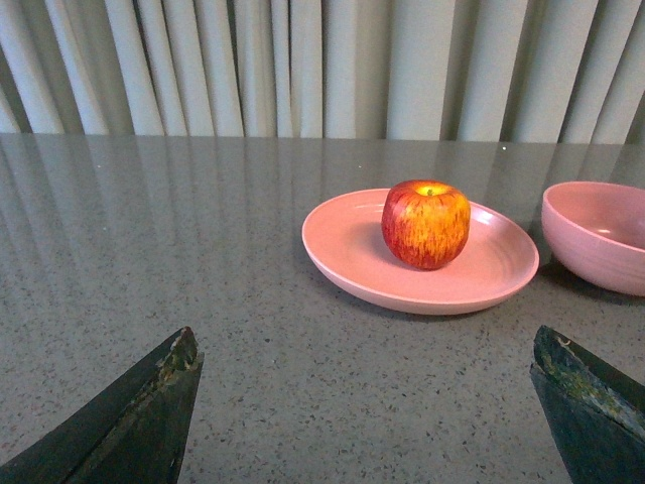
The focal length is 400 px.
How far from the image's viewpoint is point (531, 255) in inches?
12.33

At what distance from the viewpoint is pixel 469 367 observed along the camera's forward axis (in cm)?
24.8

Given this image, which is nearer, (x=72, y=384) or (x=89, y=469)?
(x=89, y=469)

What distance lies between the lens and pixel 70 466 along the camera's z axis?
0.195 ft

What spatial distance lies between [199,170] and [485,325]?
431 mm

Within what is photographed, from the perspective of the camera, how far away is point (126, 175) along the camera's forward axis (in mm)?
540

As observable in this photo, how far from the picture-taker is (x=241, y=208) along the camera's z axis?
1.489 ft

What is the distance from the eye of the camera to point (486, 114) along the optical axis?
700mm

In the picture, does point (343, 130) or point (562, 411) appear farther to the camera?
point (343, 130)

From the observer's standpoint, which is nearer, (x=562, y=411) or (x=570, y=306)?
(x=562, y=411)

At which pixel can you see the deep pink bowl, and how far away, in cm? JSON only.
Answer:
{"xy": [596, 237], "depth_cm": 27.3}

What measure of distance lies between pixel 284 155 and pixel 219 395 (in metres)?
0.460

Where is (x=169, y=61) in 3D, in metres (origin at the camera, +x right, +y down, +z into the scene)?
(-0.248, -0.304, 0.649)

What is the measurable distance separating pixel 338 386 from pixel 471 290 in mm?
141

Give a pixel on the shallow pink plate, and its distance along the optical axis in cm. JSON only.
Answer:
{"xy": [342, 242], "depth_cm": 37.1}

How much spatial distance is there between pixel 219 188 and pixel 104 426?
0.461 meters

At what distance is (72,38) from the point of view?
0.634 meters

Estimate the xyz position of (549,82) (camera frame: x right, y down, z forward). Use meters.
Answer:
(0.380, -0.276, 0.665)

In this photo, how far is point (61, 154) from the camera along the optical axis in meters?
0.609
